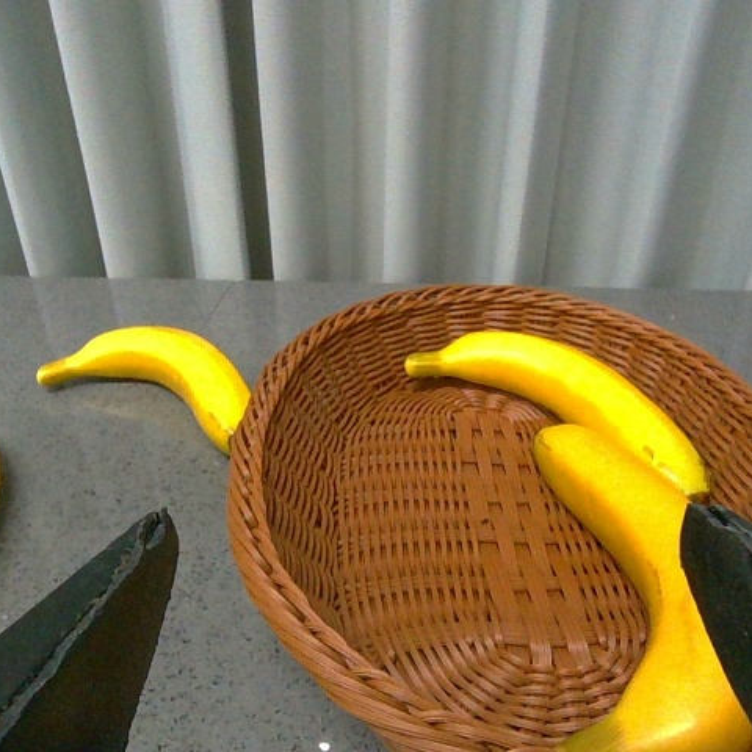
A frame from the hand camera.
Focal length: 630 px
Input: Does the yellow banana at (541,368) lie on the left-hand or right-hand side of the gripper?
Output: My answer: right.
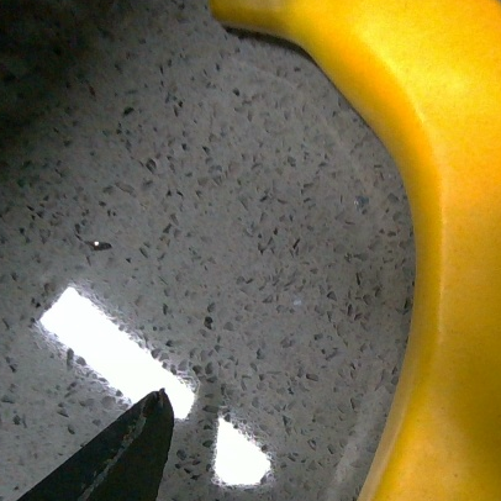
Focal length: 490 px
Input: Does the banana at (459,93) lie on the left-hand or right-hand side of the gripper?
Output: My answer: right.
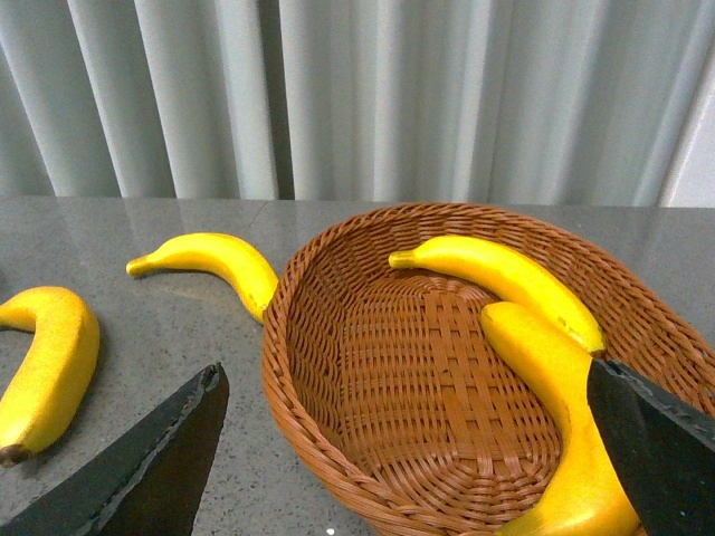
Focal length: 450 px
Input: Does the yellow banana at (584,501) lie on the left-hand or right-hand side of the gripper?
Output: My answer: right.
